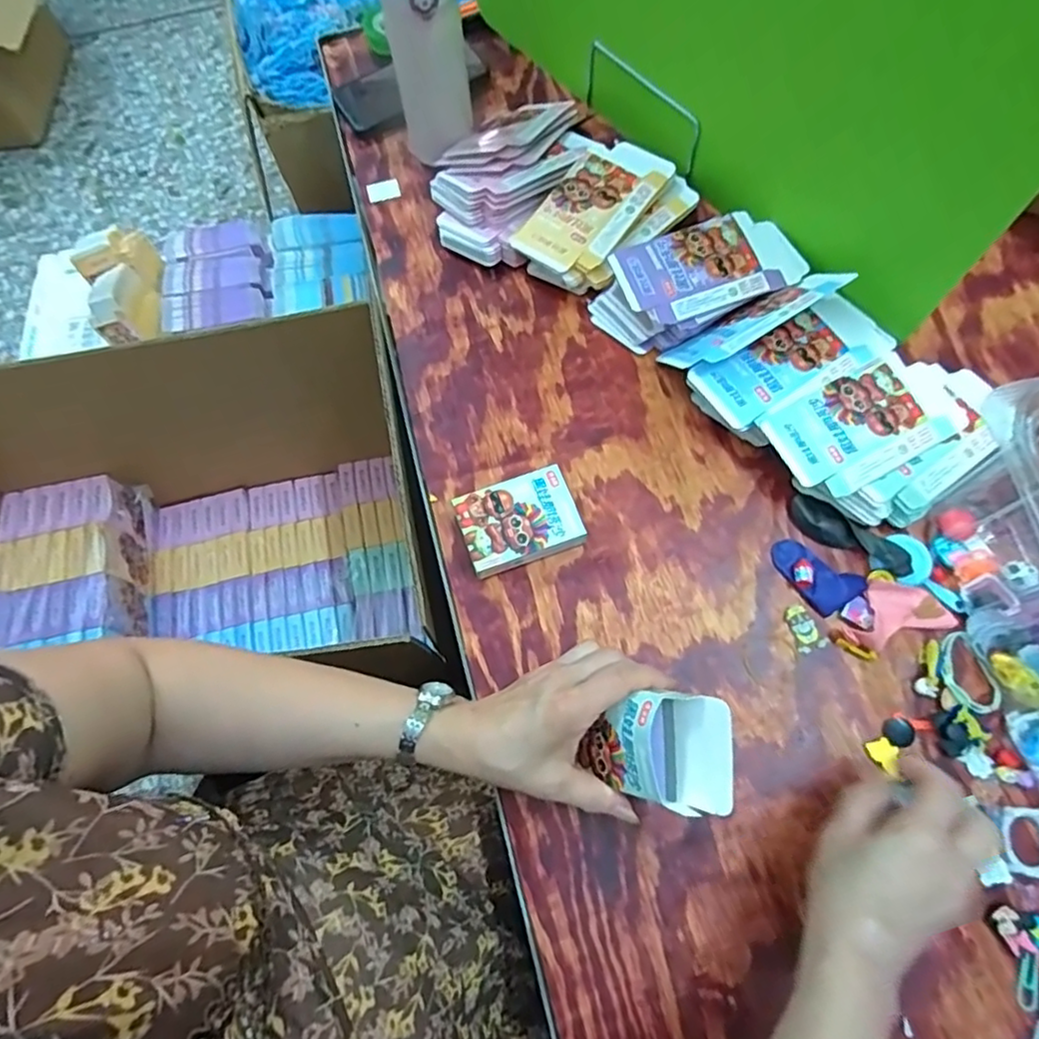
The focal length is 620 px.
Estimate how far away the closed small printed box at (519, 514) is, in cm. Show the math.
Endpoints: (463, 542), (575, 503)
Actual size ≈ 9.5 cm
Apparent size = √((575 − 463)² + (542 − 503)²) = 119 px
Distance = focal length × actual size ÷ apparent size = 620 × 9.5 ÷ 119 = 49.5 cm
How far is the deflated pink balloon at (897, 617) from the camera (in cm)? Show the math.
Endpoints: (844, 625), (959, 625)
Actual size ≈ 8.7 cm
Apparent size = 959 − 844 = 115 px
Distance = focal length × actual size ÷ apparent size = 620 × 8.7 ÷ 115 = 46.9 cm
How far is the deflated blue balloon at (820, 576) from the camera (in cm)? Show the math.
Endpoints: (771, 547), (862, 596)
Actual size ≈ 8.1 cm
Apparent size = √((862 − 771)² + (596 − 547)²) = 103 px
Distance = focal length × actual size ÷ apparent size = 620 × 8.1 ÷ 103 = 48.8 cm
